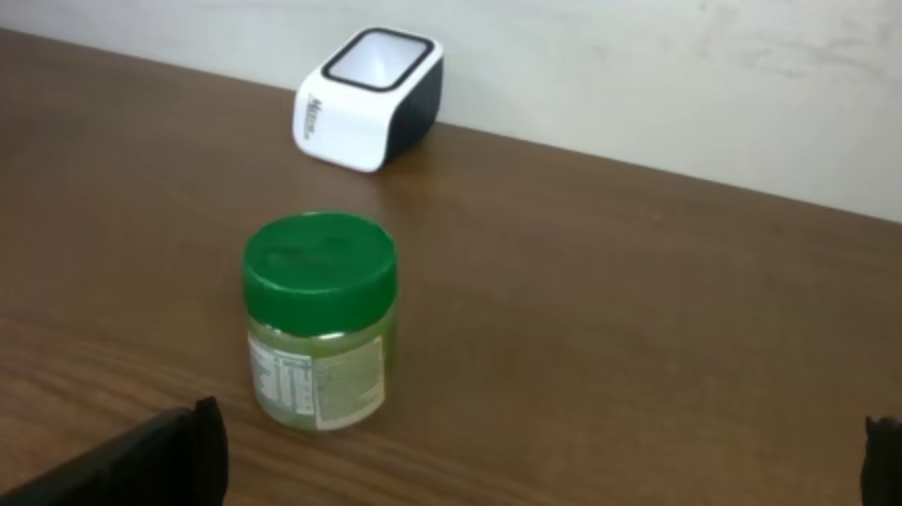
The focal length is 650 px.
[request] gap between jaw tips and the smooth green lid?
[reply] Approximately 20.4 cm
